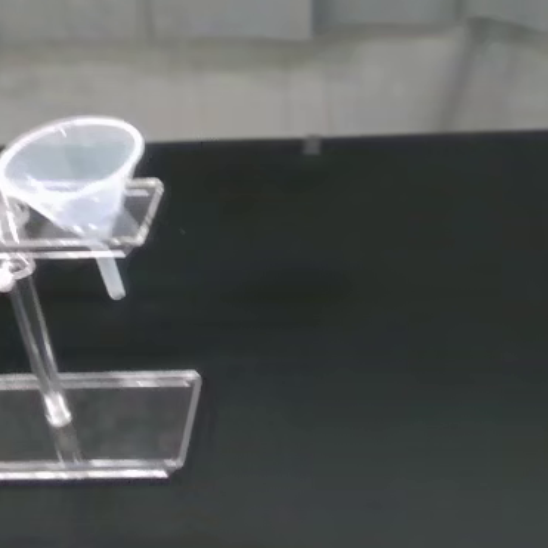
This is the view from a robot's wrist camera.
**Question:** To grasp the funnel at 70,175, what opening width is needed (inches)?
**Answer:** 2.9 in

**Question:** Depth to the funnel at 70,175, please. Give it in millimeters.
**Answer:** 571 mm

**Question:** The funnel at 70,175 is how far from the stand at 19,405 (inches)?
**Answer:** 8.7 in

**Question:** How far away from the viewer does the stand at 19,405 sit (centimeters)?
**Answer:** 69.5 cm

